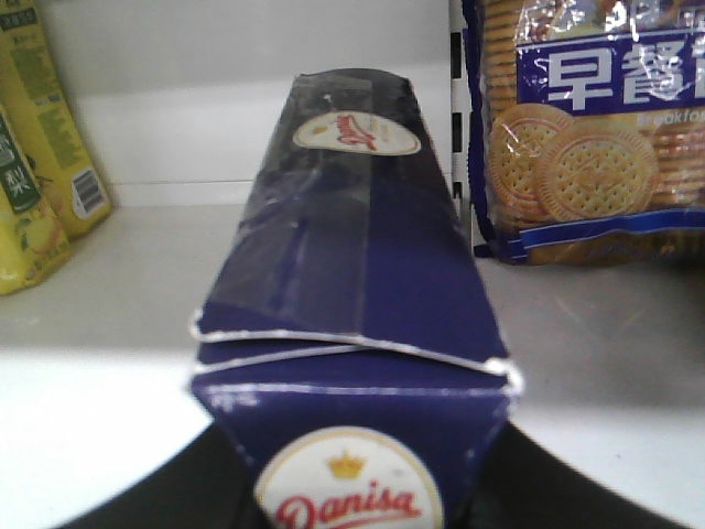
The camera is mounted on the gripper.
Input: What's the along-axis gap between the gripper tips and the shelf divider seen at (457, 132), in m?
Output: 0.265 metres
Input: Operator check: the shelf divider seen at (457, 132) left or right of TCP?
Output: right
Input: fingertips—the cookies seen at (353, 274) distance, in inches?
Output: 2.1 inches
